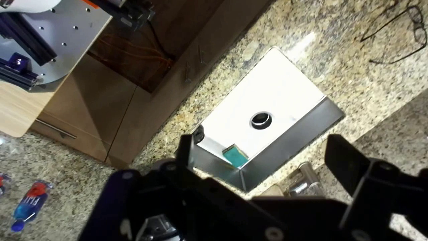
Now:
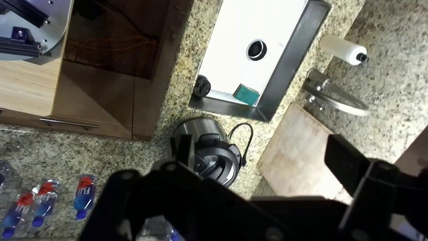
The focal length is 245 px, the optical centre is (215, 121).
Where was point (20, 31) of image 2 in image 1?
[19, 59]
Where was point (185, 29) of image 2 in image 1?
[198, 88]
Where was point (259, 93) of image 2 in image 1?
[248, 159]
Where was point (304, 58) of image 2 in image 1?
[302, 151]
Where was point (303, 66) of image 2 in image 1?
[298, 157]
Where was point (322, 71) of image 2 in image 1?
[315, 167]
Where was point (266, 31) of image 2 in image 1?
[277, 108]
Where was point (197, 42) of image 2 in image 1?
[205, 102]
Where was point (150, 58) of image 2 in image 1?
[160, 73]
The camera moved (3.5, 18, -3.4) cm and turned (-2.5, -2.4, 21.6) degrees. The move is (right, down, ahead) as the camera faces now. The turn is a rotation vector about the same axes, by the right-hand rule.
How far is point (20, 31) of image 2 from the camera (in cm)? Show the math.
Same point in image 1: (19, 59)
Lens distortion: small
Corrected for the turn = (19, 59) rotated by (2.5, 2.4, -21.6) degrees = (24, 123)
Disparity in y = 123 - 31 = 92 px
Pixels from centre = 123 - 121 = 2 px
Depth = (focal length * move down - pixels from centre * move ahead) / disparity = (245 * 18 - 2 * (-3.4)) / 92 = (4410 - (-6.8)) / 92 = 4416.8 / 92 = 48.0 cm
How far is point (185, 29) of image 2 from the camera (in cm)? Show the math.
Same point in image 1: (198, 88)
Lens distortion: small
Corrected for the turn = (198, 88) rotated by (2.5, 2.4, -21.6) degrees = (195, 84)
Disparity in y = 84 - 29 = 55 px
Pixels from centre = 84 - 121 = -37 px
Depth = (focal length * move down - pixels from centre * move ahead) / disparity = (245 * 18 - (-37) * (-3.4)) / 55 = (4410 - 125.8) / 55 = 4284.2 / 55 = 77.9 cm
